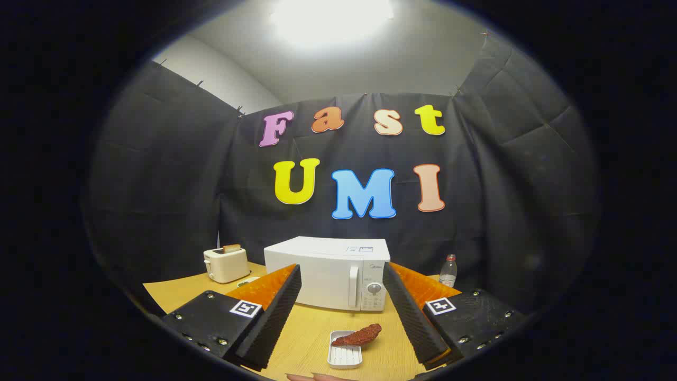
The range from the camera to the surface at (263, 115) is 1.17 m.
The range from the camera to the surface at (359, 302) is 0.43 m.
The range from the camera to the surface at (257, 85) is 1.70 m.
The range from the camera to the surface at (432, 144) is 0.91 m.
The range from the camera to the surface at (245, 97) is 1.55 m.
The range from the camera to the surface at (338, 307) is 0.45 m.
